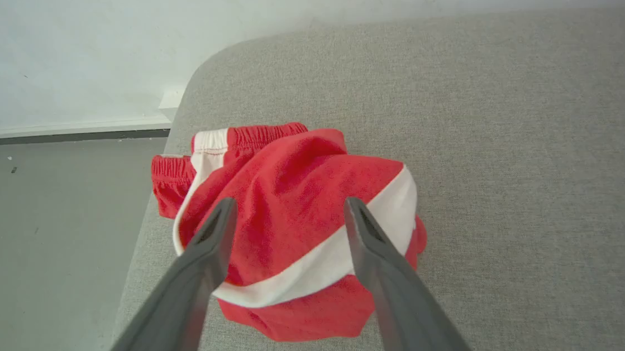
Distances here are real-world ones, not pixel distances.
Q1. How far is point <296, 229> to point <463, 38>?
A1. About 27.1 cm

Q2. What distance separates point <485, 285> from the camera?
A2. About 17.4 cm

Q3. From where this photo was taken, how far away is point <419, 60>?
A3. About 26.4 cm

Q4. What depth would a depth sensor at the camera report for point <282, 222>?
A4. About 11.4 cm

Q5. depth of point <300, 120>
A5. About 25.8 cm

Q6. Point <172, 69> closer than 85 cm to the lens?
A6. Yes

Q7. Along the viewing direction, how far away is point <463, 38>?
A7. About 26.8 cm

